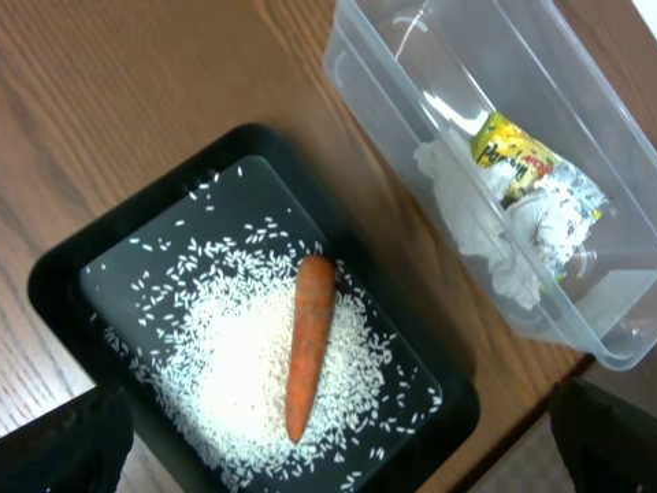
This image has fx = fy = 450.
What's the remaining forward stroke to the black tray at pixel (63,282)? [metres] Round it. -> around 0.18 metres
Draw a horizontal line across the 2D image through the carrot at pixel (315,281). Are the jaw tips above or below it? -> below
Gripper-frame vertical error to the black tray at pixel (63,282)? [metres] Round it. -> down 0.08 metres
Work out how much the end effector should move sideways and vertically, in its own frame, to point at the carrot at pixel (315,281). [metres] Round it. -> left 0.02 metres and down 0.08 metres
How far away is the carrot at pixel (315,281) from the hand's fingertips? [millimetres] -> around 215 millimetres
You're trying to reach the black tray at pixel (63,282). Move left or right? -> left
